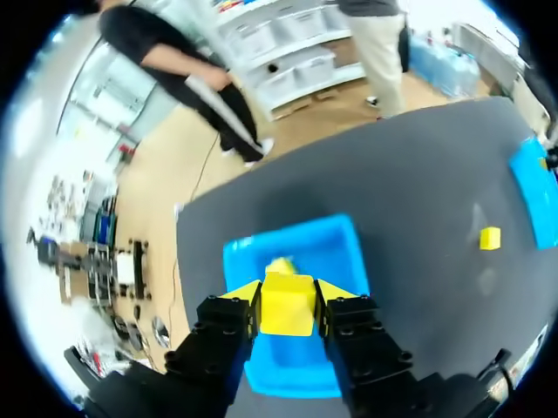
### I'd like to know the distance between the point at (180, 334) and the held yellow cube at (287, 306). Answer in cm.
183.7 cm.

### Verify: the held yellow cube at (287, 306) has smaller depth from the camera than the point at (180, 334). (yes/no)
Yes.

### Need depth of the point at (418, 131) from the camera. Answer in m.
0.258 m.

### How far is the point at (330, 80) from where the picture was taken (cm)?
110.5 cm.

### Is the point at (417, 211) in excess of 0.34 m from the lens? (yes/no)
No.

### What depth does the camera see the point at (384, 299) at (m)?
0.212 m.

